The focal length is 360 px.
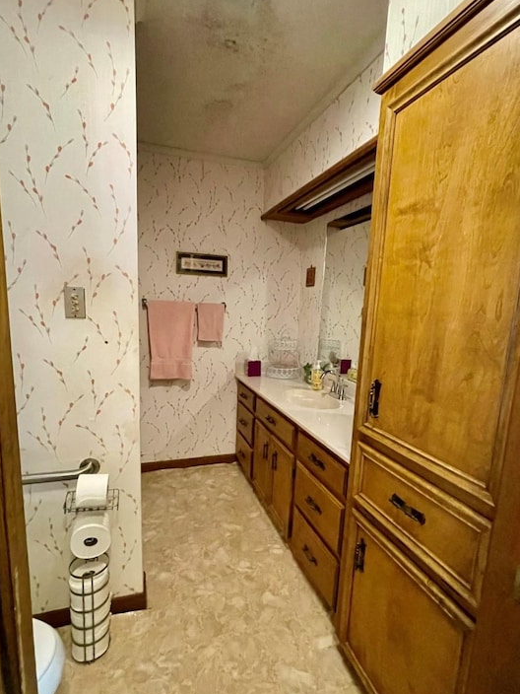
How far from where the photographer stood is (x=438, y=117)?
99cm

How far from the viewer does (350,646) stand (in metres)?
1.32

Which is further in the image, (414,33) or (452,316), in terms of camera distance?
(414,33)

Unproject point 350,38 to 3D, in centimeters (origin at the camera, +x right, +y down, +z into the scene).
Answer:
(38, -131, 161)

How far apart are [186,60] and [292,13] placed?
562 mm

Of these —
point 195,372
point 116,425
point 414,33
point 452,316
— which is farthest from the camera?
point 195,372

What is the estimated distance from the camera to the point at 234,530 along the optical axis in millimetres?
2193

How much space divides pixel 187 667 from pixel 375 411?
4.07ft

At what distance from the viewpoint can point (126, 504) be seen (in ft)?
5.06

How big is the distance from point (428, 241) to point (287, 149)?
6.27ft

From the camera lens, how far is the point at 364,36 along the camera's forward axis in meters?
1.60

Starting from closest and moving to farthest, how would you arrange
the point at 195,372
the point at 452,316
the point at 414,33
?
the point at 452,316 → the point at 414,33 → the point at 195,372

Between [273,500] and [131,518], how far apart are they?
0.97m

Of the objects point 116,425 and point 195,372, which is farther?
point 195,372

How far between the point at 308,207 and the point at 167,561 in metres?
2.51

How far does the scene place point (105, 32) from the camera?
1.33 m

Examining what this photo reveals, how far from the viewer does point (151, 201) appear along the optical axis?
2741 mm

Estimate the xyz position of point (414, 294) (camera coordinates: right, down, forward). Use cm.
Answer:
(45, -15, 106)

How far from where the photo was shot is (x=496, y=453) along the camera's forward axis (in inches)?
31.1

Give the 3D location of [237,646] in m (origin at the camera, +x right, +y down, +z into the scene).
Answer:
(-0.09, 1.25, 1.44)

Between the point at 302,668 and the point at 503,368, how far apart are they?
1.39 m

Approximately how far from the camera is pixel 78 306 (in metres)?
1.38

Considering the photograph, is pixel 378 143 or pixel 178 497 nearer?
pixel 378 143
